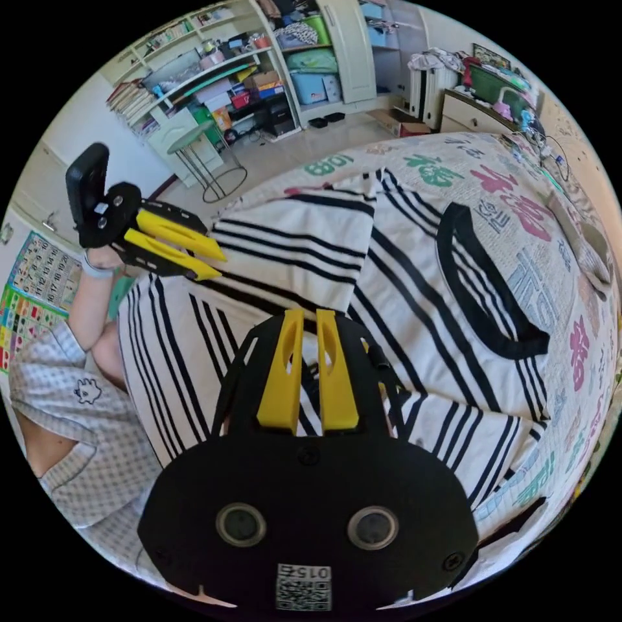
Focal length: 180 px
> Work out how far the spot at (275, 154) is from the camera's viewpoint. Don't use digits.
one thousand two hundred twenty millimetres
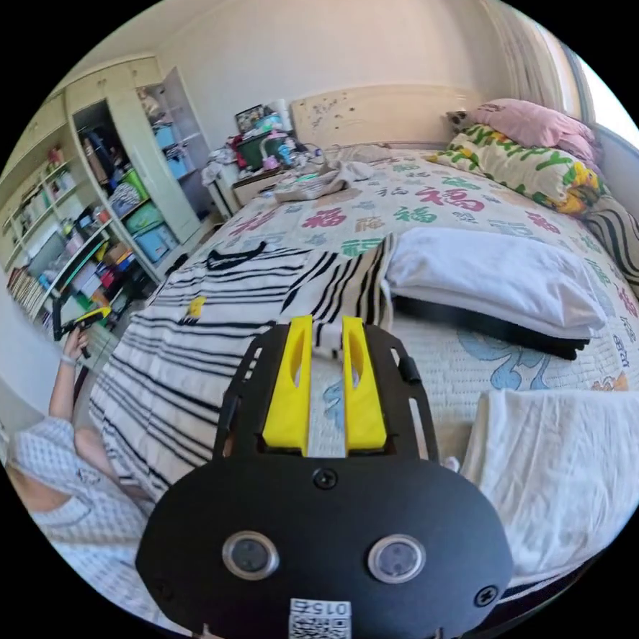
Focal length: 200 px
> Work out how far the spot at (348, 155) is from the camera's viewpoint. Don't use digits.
one thousand two hundred sixty-two millimetres
